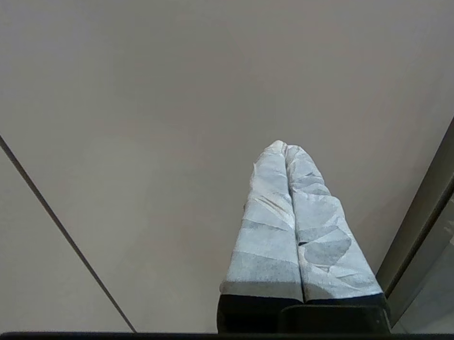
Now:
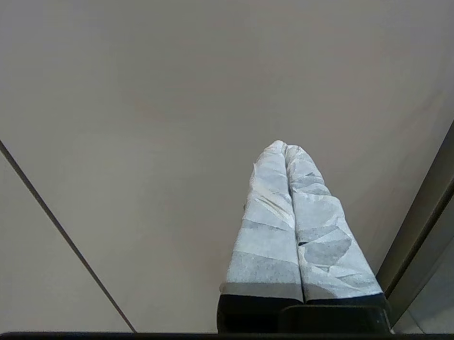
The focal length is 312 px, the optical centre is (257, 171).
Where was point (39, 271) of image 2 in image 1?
[62, 305]
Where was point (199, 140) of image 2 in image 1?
[202, 196]
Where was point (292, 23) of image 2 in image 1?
[281, 105]
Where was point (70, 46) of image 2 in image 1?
[97, 138]
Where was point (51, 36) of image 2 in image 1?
[82, 133]
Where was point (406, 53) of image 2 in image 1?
[382, 117]
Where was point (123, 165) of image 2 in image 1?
[136, 219]
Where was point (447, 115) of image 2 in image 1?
[424, 158]
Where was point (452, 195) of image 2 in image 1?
[432, 225]
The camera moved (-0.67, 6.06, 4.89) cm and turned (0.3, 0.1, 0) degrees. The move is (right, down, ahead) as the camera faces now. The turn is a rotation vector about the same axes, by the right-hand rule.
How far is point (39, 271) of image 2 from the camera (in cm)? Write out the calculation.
Match in image 1: (62, 305)
Lens distortion: small
Without the rotation = (62, 305) rotated by (-0.3, -0.1, 0) degrees = (61, 307)
Disparity in y = 307 - 271 = 36 px
Pixels from centre = 307 - 171 = 136 px
Depth = (focal length * move down - pixels from centre * move ahead) / disparity = (312 * 6.06 - 136 * 4.89) / 36 = (1890.72 - 665.04) / 36 = 1225.68 / 36 = 34.0 cm
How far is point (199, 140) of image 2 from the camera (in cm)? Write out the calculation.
Match in image 1: (202, 196)
Lens distortion: small
Without the rotation = (202, 196) rotated by (-0.3, -0.1, 0) degrees = (201, 198)
Disparity in y = 198 - 140 = 58 px
Pixels from centre = 198 - 171 = 27 px
Depth = (focal length * move down - pixels from centre * move ahead) / disparity = (312 * 6.06 - 27 * 4.89) / 58 = (1890.72 - 132.03) / 58 = 1758.69 / 58 = 30.3 cm
